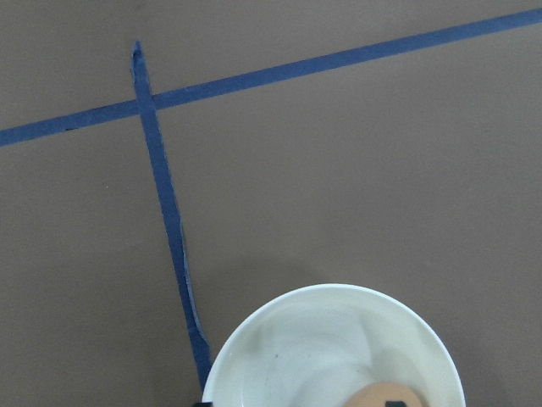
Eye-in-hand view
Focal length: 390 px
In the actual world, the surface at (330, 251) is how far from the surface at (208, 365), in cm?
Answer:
~9.4 cm
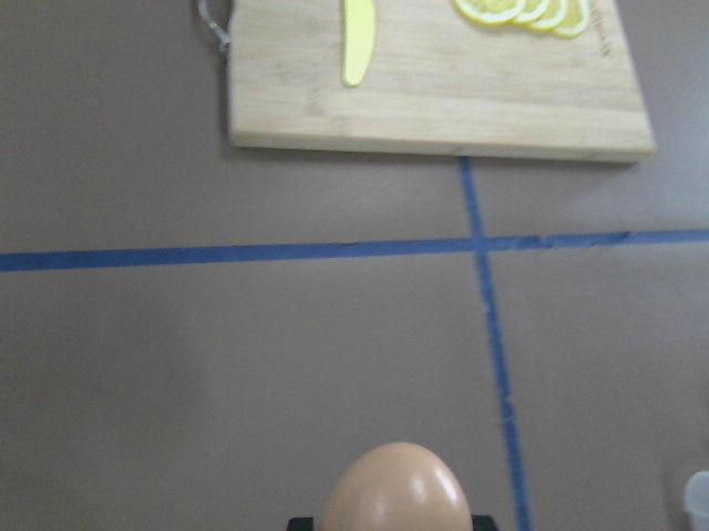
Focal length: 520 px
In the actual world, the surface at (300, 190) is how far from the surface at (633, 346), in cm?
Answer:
~26.0 cm
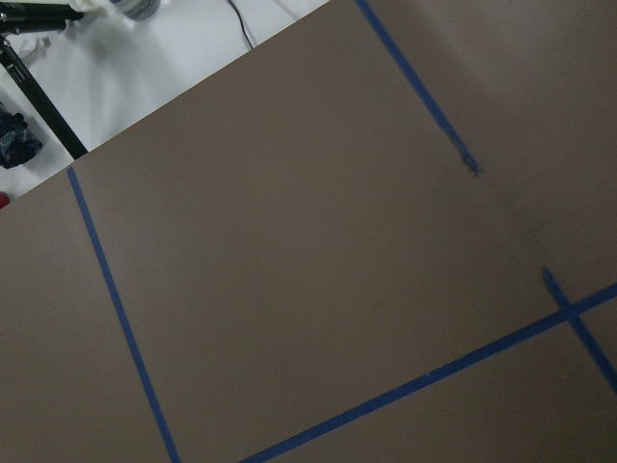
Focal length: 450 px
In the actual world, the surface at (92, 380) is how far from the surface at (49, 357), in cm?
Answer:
~6.3 cm
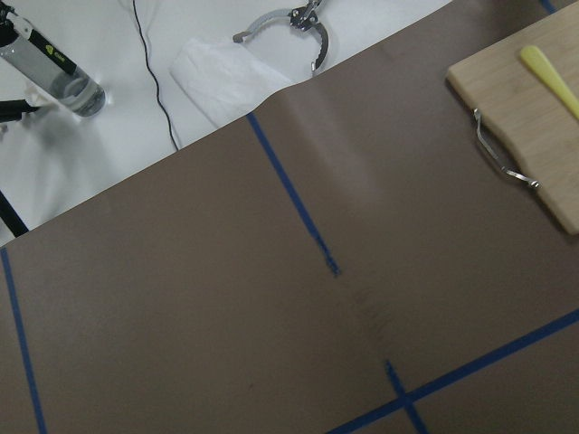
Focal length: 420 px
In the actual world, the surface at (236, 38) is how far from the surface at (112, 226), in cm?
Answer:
~40.2 cm
